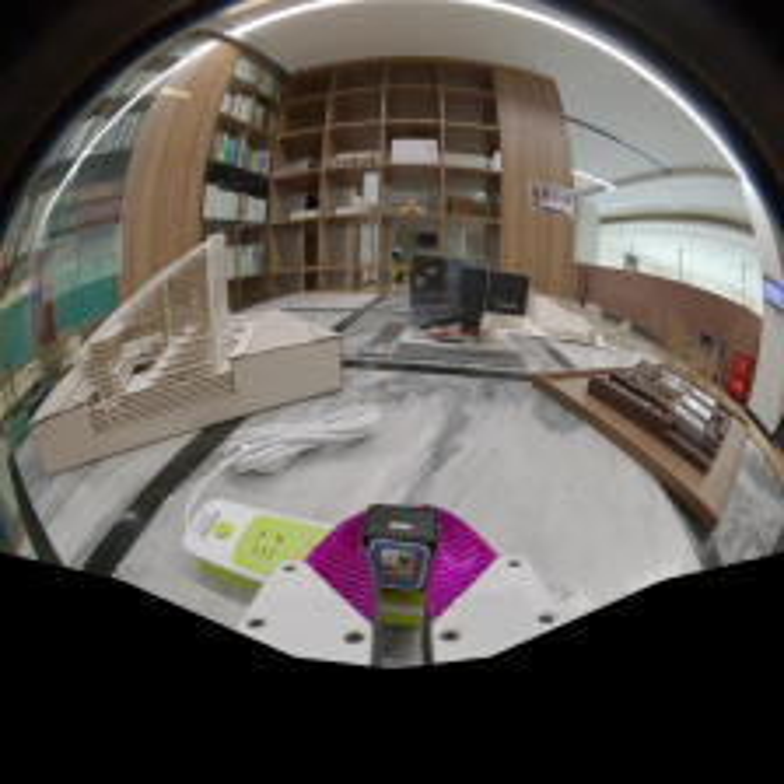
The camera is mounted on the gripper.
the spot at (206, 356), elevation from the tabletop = 10cm
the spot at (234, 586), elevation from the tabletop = 0cm
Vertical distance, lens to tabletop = 20cm
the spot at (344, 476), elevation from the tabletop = 0cm
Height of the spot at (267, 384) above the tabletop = 4cm
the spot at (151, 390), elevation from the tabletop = 7cm
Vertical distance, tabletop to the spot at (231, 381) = 6cm
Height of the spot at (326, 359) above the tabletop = 5cm
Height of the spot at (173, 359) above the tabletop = 10cm
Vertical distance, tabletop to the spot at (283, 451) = 2cm
